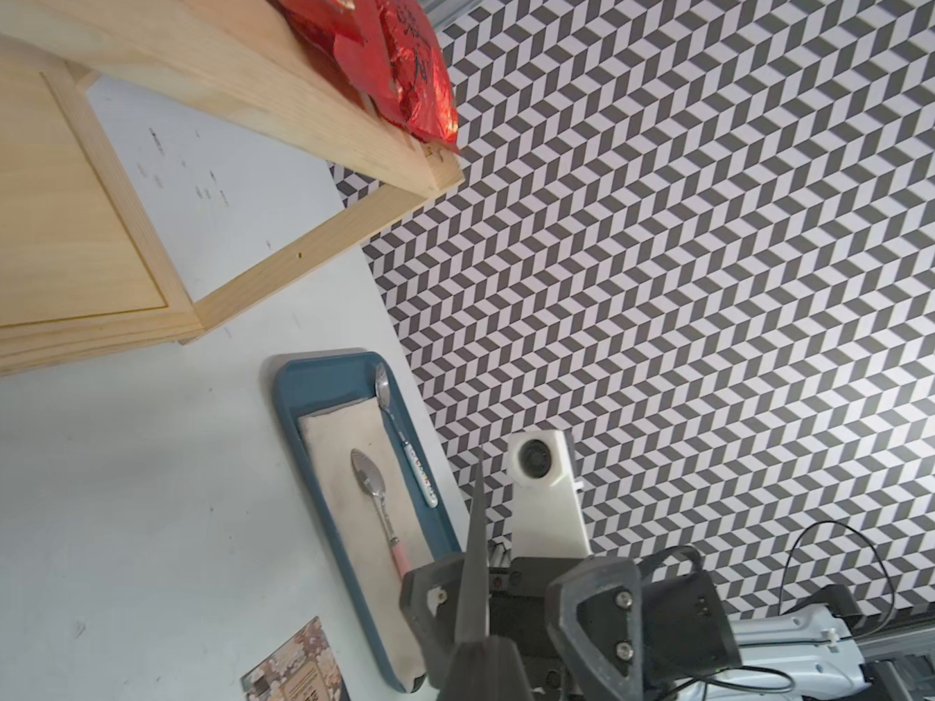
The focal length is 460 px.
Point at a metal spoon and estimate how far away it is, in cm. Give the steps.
Location: (383, 379)
Edge pixels: (375, 370), (430, 506)
Size in the image = sqrt((430 - 375)^2 + (506 - 370)^2) = 147 px
Real size ≈ 18.1 cm
Depth = focal length * real size / size in the image = 460 * 18.1 / 147 = 56.6 cm
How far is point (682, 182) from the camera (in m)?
0.615
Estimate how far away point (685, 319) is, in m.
0.644
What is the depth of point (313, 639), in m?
0.359
